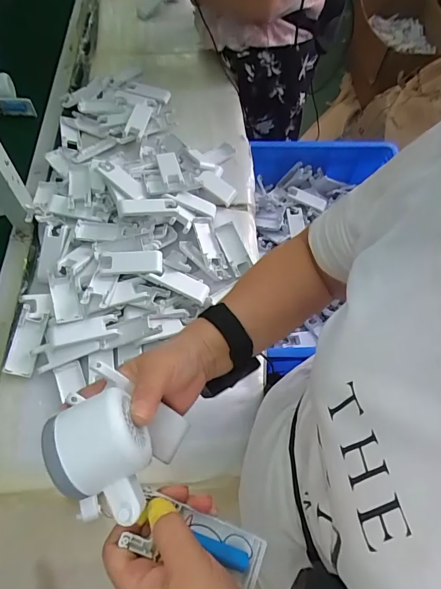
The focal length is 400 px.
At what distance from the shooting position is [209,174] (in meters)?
0.75

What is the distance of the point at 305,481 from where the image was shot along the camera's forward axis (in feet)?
1.08

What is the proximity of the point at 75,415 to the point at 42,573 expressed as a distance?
1.193 ft

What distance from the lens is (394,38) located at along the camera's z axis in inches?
69.37

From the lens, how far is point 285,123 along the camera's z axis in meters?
1.01

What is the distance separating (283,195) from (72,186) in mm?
494

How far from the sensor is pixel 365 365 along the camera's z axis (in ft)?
0.81

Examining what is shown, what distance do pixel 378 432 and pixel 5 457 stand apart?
511 mm

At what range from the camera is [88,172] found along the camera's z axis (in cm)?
70.4

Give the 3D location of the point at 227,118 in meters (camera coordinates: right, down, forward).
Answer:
(0.017, -0.395, 0.891)

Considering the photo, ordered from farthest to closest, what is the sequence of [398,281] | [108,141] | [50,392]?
[108,141], [50,392], [398,281]

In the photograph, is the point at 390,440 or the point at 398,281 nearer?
the point at 390,440

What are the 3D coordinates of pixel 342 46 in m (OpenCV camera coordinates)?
(0.315, -0.638, 1.025)

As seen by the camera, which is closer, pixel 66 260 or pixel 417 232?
pixel 417 232

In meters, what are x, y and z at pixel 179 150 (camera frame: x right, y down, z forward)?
(-0.078, -0.274, 0.757)

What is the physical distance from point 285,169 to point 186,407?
0.75 m

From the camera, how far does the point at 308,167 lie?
37.04 inches

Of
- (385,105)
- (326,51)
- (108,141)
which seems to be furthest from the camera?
(385,105)

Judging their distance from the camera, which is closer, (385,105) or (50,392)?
(50,392)

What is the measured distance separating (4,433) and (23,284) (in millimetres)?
239

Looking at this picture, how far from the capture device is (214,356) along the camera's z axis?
1.218 feet

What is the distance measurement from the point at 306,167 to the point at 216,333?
69.1 centimetres

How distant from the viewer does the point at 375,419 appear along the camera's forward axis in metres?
0.23
